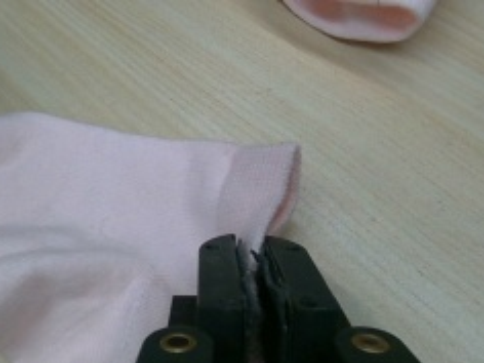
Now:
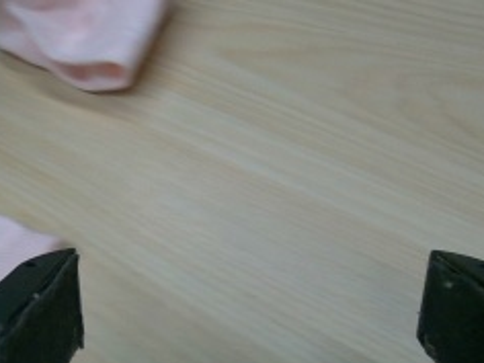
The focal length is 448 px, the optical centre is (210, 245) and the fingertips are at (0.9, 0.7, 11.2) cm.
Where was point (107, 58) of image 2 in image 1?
[399, 1]
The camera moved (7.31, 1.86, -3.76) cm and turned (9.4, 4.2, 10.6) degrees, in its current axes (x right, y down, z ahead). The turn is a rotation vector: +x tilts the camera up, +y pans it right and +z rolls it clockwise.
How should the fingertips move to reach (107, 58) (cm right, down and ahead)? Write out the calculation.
Same point in image 1: (399, 1)
Lens distortion: small
Corrected for the turn = (399, 1) rotated by (-9.4, -4.2, -10.6) degrees = (313, 69)
Disparity in x = 313 − 107 = 206 px
Pixels from centre = 313 − 210 = 103 px
Depth = (focal length × move right − pixels from centre × move ahead) ÷ disparity = (448 × 7.31 − 103 × (-3.76)) ÷ 206 = (3274.88 − (-387.28)) ÷ 206 = 3662.16 ÷ 206 = 17.8 cm
Right of the camera = (x − centre x) × depth ÷ focal length = (107 − 210) × 17.8 ÷ 448 = -4.1 cm
Down from the camera = (y − centre y) × depth ÷ focal length = (58 − 245) × 17.8 ÷ 448 = -7.4 cm
From the fingertips = (right, down, depth) − fingertips = (-4.1, -7.4, 17.8) − (0.9, 0.7, 11.2) = (-5.0, -8.1, 6.6) cm
Is that point where the fingertips would close? no
